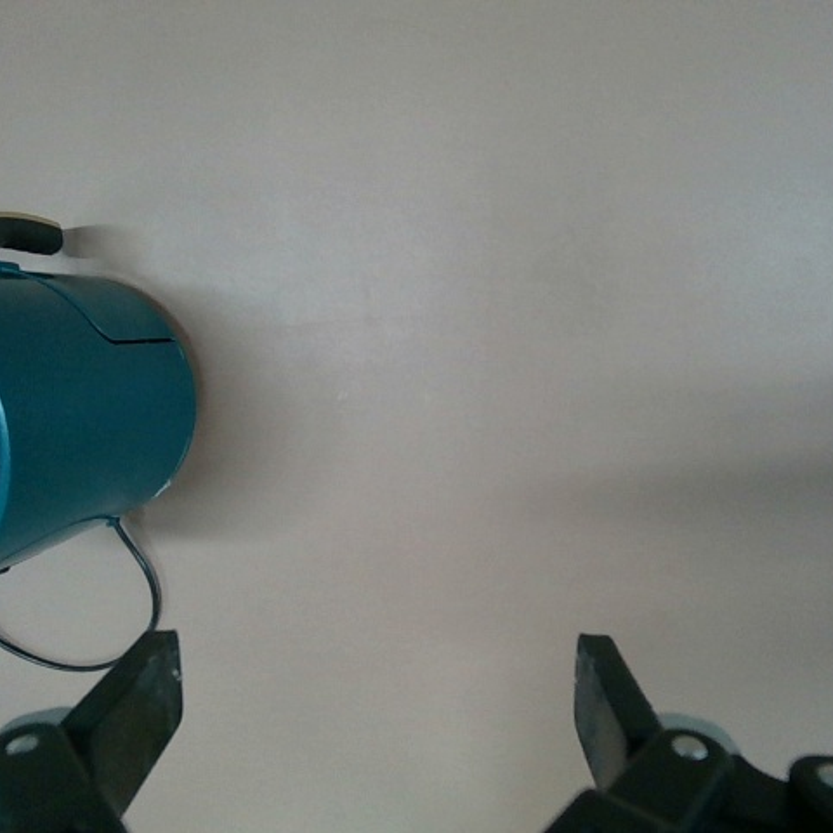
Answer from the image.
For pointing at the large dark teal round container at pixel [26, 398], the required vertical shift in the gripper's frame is up.
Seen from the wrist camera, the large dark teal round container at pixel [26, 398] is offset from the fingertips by 23.0 cm to the left.
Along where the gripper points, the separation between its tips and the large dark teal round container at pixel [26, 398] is 24.9 cm.
